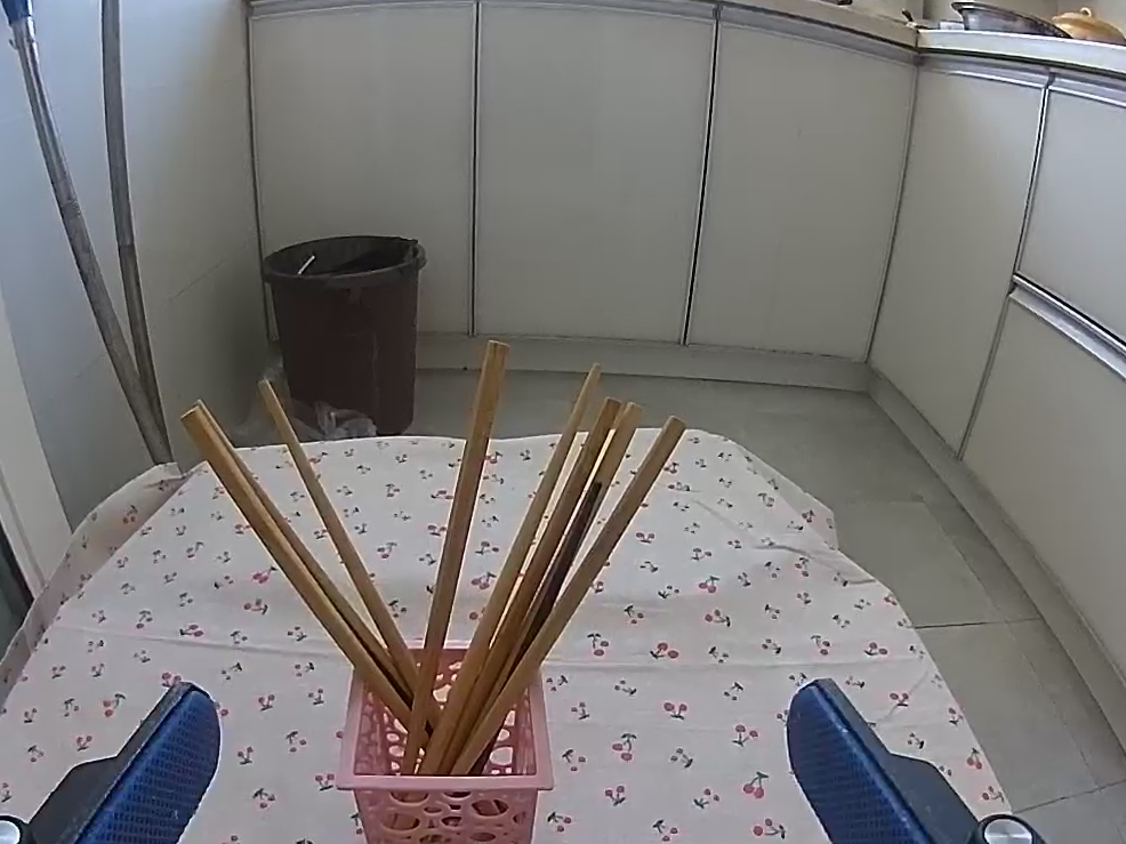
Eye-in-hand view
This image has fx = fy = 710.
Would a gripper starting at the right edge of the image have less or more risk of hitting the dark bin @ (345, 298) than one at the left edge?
less
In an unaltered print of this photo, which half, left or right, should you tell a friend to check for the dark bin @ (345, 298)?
left
